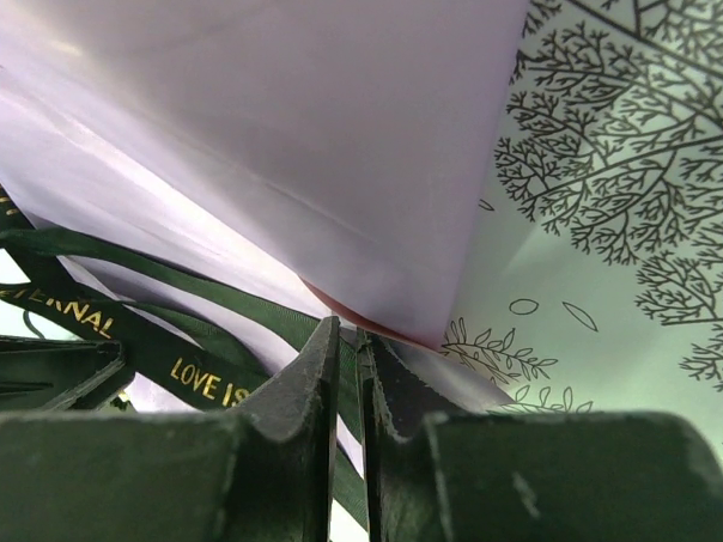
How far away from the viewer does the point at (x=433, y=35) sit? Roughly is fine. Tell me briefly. Approximately 8 centimetres.
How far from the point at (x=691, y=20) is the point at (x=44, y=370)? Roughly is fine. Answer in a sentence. They're about 25 centimetres apart.
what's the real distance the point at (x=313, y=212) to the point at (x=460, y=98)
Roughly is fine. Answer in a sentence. I get 5 centimetres.
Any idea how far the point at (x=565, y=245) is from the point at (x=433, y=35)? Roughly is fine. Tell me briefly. Looks like 4 centimetres.
